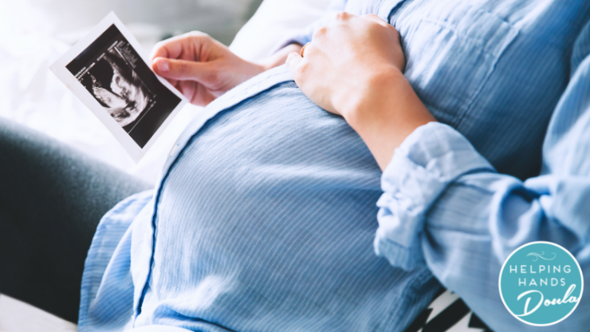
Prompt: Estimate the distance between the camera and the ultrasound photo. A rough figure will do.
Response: I'd say 39 cm.

